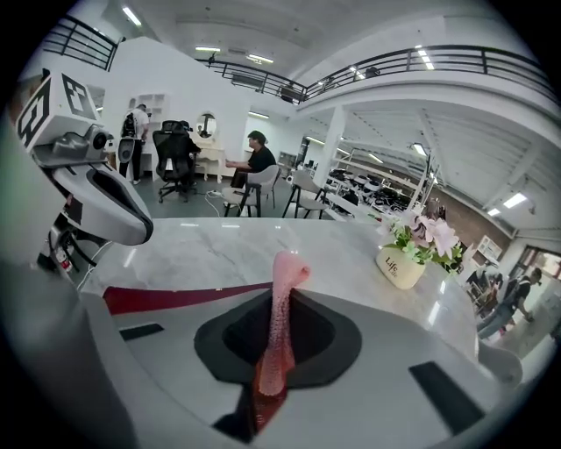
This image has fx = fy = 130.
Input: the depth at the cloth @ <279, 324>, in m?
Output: 0.08m.
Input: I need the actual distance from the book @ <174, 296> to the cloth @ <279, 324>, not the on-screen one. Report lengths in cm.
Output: I'd say 11cm.
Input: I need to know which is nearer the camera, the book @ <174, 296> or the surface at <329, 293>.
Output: The book @ <174, 296> is closer to the camera.
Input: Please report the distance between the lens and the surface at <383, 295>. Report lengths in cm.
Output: Depth: 22cm.
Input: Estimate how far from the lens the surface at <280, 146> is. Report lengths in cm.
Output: About 460cm from the camera.
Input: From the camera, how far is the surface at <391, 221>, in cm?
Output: The depth is 28cm.
